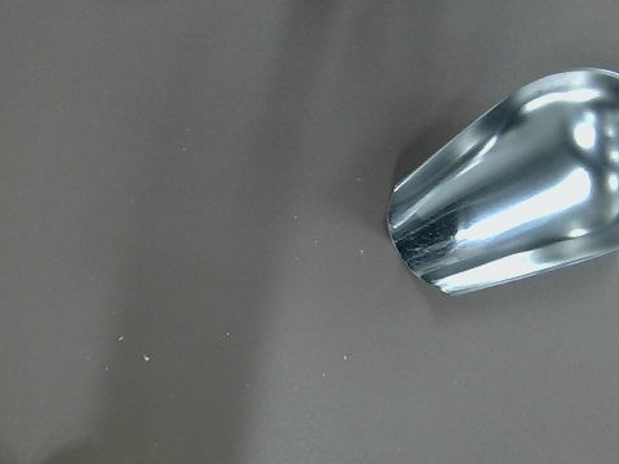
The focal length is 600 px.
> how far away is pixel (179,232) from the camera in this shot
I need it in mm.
Around 356 millimetres
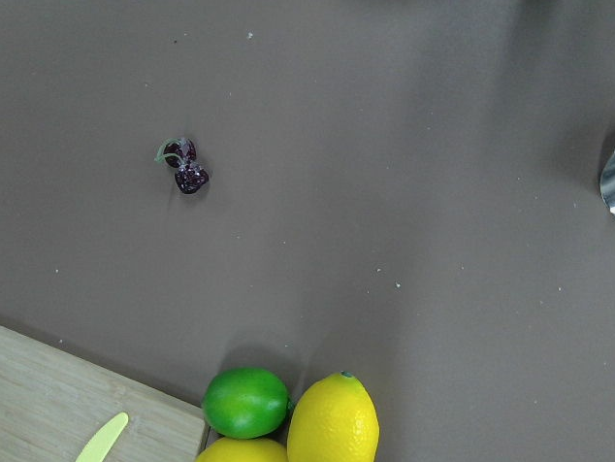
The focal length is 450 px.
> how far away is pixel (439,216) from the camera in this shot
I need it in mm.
Around 354 millimetres
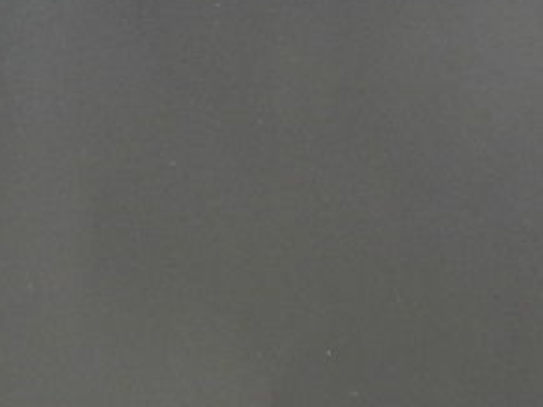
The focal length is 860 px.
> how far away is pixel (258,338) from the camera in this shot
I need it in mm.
Around 302 millimetres
